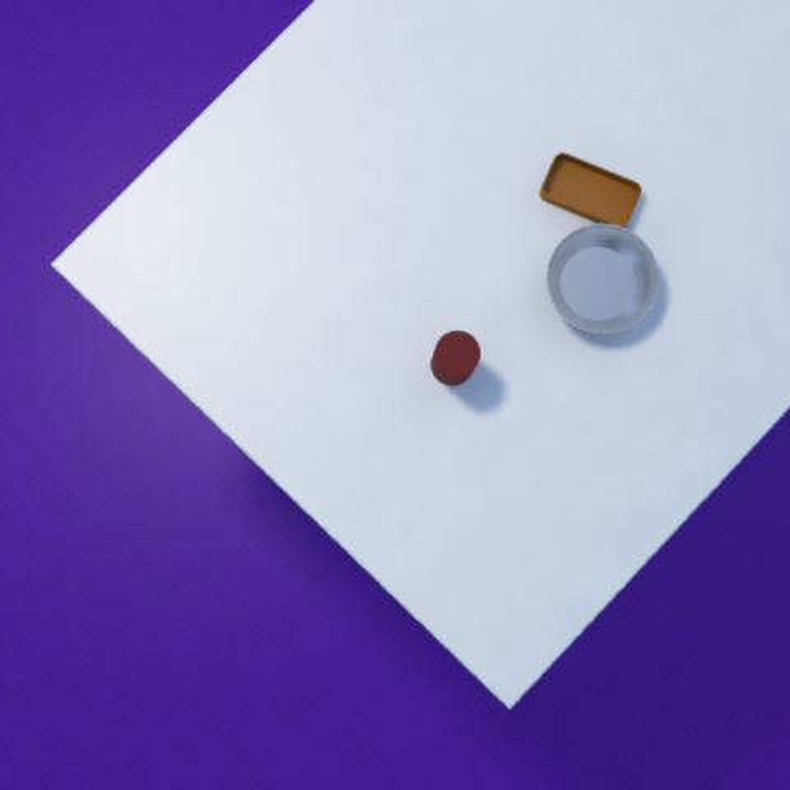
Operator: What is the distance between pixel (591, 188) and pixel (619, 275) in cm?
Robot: Roughly 9.1 centimetres
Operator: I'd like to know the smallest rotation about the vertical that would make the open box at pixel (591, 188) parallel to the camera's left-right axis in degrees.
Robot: Roughly 23°
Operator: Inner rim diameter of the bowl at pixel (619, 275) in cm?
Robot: Roughly 10.3 centimetres
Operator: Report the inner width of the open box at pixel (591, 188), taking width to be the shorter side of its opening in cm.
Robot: Roughly 4.4 centimetres
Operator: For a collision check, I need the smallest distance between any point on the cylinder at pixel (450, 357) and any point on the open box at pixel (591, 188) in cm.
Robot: Roughly 16.4 centimetres
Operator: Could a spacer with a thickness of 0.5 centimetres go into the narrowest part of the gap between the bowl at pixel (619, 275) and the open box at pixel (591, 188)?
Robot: Yes
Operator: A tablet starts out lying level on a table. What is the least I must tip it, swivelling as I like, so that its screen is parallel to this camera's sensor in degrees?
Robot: Roughly 7°
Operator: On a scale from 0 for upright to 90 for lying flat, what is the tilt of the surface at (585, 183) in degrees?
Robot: Roughly 90°
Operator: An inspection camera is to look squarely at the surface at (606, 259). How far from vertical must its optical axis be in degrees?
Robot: Roughly 0°
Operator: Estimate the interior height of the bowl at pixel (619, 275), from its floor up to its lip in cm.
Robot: Roughly 2.3 centimetres
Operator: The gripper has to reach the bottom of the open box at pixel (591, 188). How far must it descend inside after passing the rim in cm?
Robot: Roughly 1.5 centimetres
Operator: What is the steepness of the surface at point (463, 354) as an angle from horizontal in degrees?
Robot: Roughly 0°
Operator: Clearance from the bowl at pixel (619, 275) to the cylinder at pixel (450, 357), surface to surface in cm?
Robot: Roughly 8.7 centimetres
